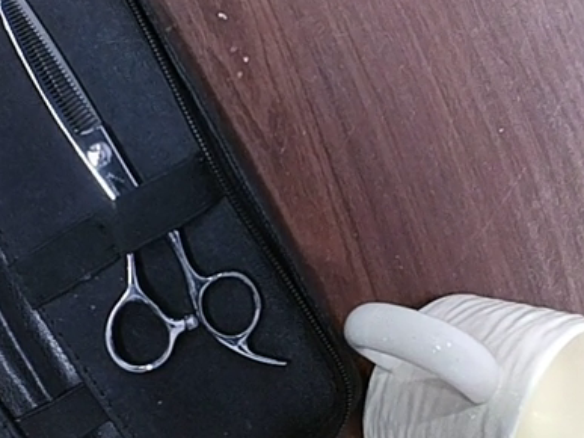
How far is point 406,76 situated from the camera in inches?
9.51

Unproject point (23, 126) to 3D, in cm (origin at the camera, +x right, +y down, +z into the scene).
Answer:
(-9.1, -3.2, 15.6)

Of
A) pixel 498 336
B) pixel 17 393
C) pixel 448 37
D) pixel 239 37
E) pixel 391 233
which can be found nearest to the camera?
pixel 17 393

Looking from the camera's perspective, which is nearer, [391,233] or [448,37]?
[391,233]

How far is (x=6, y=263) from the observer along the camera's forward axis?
157 millimetres

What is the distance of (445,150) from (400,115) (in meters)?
0.031

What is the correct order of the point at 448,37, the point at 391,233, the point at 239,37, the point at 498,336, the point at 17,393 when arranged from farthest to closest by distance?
the point at 448,37 → the point at 391,233 → the point at 239,37 → the point at 498,336 → the point at 17,393

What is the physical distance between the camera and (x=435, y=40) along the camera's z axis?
0.826 feet

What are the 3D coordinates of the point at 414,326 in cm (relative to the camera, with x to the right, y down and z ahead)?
(4.0, 3.5, 16.1)

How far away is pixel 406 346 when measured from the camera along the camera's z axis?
0.161 metres

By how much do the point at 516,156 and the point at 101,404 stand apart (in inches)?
9.55

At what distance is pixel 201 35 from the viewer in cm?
20.1

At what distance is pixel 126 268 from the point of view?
16.5 cm

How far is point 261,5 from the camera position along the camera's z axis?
0.213 m

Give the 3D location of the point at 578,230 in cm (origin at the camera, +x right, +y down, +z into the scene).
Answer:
(18.3, 0.8, 29.1)

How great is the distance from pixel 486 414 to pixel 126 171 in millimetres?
146

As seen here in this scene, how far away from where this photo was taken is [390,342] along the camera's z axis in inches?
6.53

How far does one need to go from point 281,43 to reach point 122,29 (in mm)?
76

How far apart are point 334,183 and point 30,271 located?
12.8 centimetres

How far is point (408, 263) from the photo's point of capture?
23.4 cm

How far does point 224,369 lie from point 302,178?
0.085m

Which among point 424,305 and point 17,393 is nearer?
point 17,393
